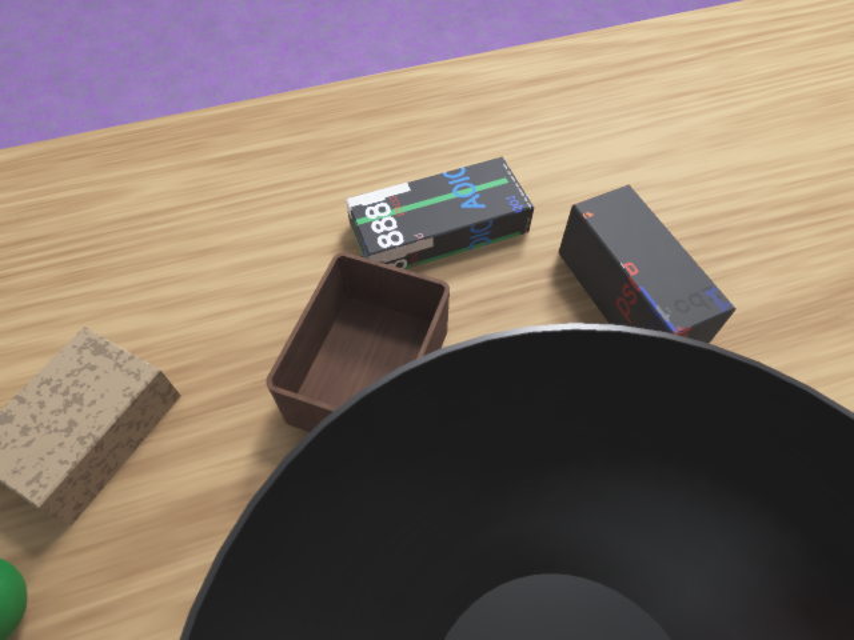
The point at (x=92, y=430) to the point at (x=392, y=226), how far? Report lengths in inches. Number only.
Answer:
6.2
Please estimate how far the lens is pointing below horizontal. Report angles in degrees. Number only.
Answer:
58
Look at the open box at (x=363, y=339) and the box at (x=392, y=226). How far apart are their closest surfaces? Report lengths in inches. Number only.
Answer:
0.5
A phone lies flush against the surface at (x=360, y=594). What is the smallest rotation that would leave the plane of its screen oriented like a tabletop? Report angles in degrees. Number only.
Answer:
48
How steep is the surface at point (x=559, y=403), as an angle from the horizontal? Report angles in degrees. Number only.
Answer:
64
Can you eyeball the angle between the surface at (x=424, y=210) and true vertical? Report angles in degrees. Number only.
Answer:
90
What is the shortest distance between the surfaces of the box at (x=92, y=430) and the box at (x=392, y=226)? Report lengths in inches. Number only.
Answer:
4.1
